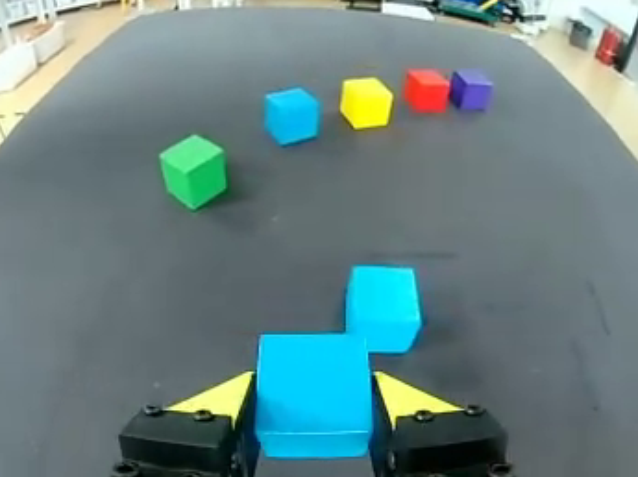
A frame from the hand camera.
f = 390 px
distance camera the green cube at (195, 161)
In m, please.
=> 0.220
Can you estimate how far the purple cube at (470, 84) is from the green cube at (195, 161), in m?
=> 0.260
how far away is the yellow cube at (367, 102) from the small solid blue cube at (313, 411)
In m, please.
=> 0.256
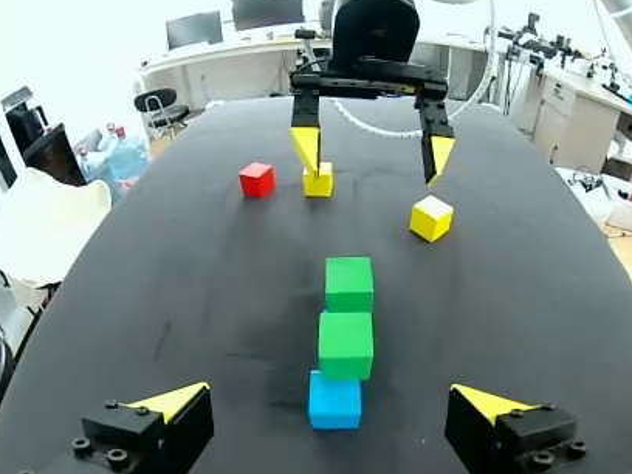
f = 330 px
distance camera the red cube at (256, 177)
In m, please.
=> 0.364
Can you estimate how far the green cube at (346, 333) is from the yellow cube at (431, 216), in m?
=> 0.172
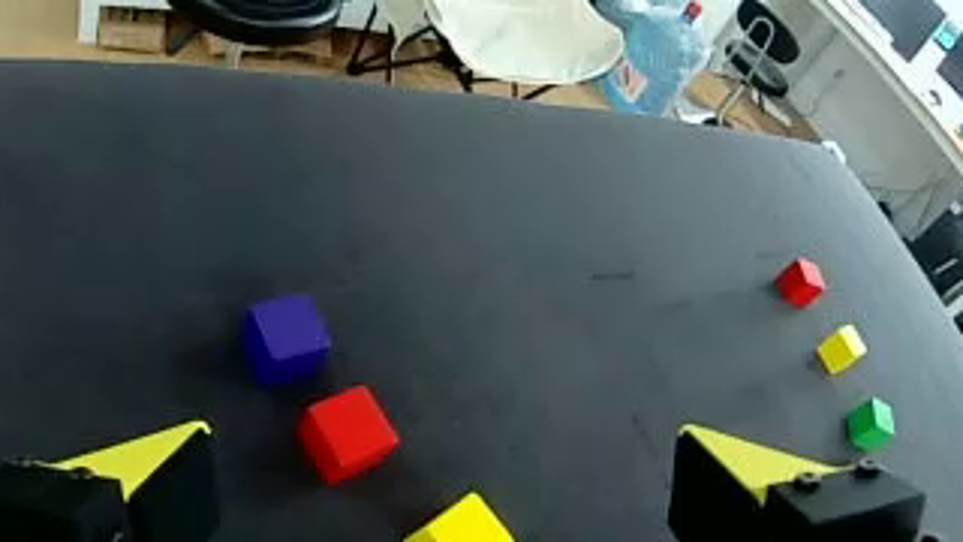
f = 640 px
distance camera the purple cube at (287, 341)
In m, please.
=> 0.270
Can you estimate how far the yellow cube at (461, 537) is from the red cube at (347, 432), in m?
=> 0.066
